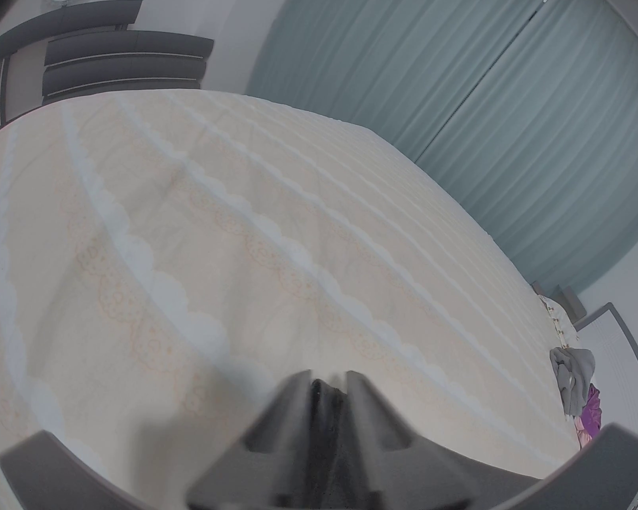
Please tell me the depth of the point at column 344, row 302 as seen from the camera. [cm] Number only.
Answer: 13.5
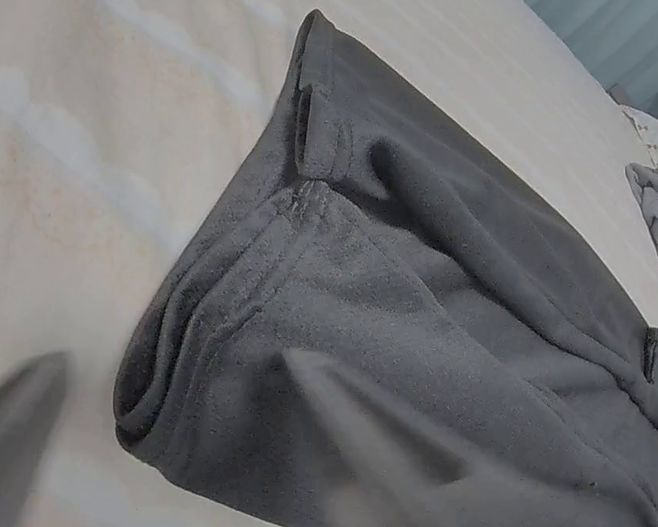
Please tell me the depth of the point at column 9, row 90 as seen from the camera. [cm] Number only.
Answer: 9.1
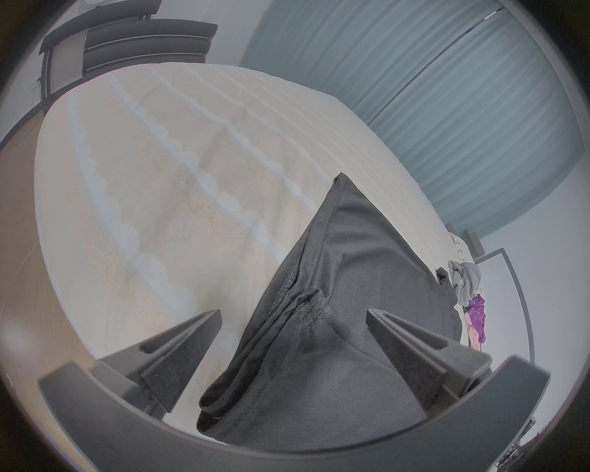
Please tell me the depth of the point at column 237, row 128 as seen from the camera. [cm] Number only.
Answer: 17.9
